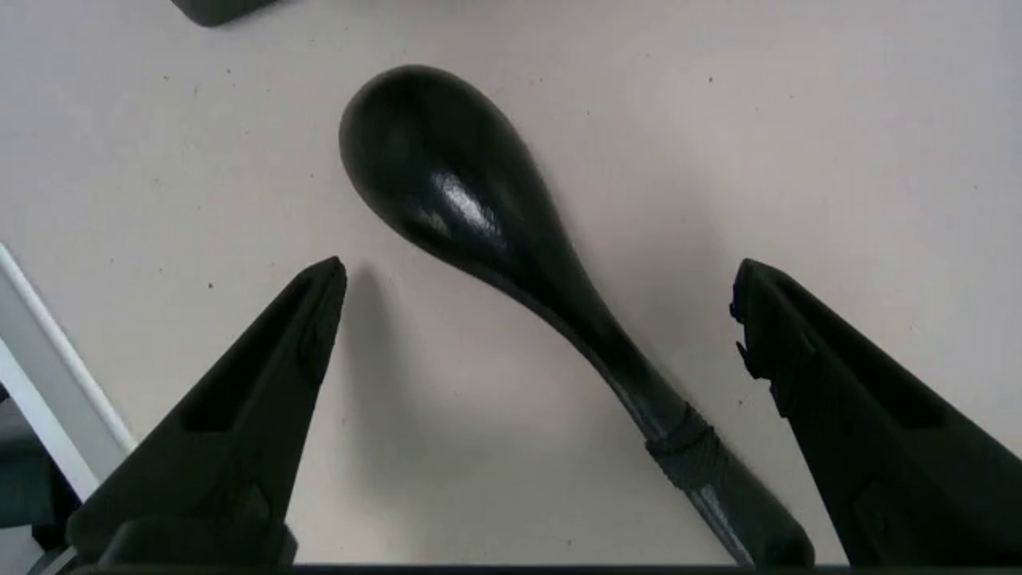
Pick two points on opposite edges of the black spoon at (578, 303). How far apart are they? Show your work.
True size ≈ 15.7 cm
Edges: (363, 88), (799, 524)
Size in the image = √((799 - 363)² + (524 - 88)²) = 617 px
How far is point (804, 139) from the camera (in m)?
0.151
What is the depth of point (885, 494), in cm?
7.3
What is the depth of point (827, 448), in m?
0.087
